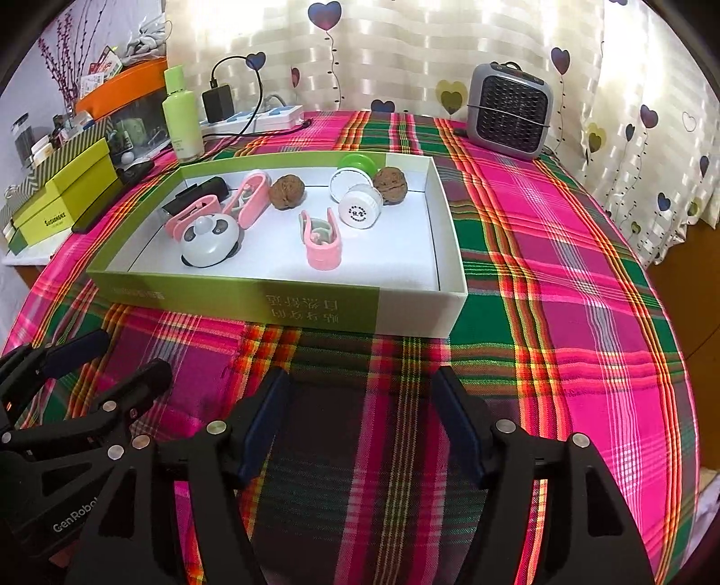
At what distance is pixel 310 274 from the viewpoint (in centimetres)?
16.3

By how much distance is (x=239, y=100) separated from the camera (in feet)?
1.46

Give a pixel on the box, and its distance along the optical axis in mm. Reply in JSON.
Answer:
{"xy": [405, 311], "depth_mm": 119}

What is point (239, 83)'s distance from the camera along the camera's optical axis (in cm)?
41.4

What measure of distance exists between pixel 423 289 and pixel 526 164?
0.31 metres

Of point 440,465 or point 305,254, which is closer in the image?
point 440,465

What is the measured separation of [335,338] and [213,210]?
0.15 meters

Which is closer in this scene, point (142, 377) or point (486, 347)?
point (142, 377)

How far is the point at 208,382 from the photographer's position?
120 millimetres

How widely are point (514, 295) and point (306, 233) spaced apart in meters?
0.13

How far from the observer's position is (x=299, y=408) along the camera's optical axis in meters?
0.11

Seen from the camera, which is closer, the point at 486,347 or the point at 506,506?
the point at 506,506

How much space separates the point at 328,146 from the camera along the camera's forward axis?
0.30 m

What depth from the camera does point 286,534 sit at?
0.259 ft

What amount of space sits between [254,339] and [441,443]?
0.339 feet

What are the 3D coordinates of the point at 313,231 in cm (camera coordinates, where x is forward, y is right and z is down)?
(16.1, -2.7, -4.3)

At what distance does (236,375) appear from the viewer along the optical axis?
12.3cm

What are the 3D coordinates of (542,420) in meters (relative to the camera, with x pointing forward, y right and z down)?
(0.104, 0.090, 0.058)
